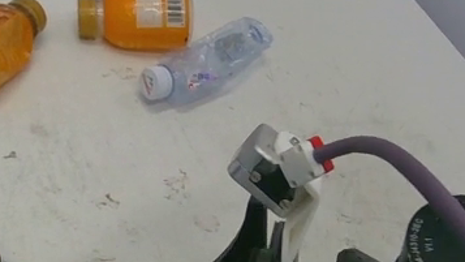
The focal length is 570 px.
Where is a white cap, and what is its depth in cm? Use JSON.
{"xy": [155, 78], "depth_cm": 54.5}
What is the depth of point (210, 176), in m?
0.551
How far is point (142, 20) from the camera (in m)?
0.570
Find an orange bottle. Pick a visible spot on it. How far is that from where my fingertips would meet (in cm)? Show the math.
Where the fingertips would meet: at (166, 257), depth ≈ 14.9 cm
Orange bottle: at (141, 16), depth ≈ 56.9 cm
Forward = object depth - fingertip depth = 56.9 - 14.9 = 42.0 cm
Right of the fingertips ≈ -4.0 cm
Down from the fingertips ≈ -19.5 cm
Total distance = sqrt(forward^2 + right^2 + down^2) = sqrt(42.0^2 + (-4.0)^2 + (-19.5)^2) = 46.5 cm
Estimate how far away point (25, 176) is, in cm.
49.2
